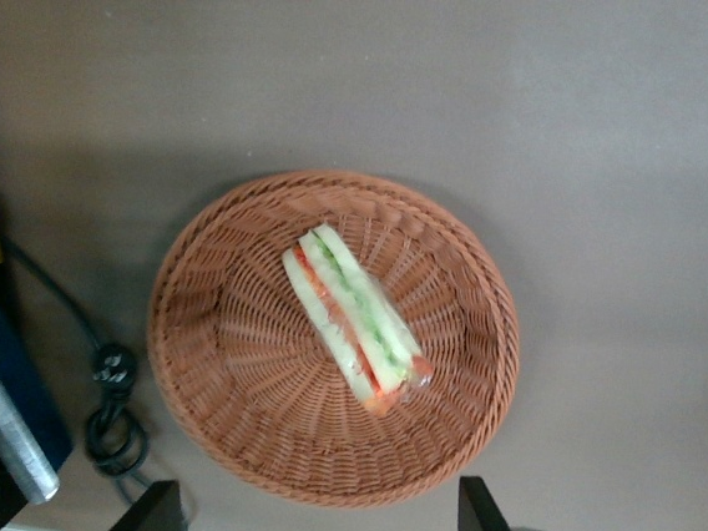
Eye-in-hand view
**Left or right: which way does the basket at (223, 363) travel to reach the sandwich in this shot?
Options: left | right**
right

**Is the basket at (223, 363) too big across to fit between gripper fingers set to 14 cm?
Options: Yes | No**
Yes

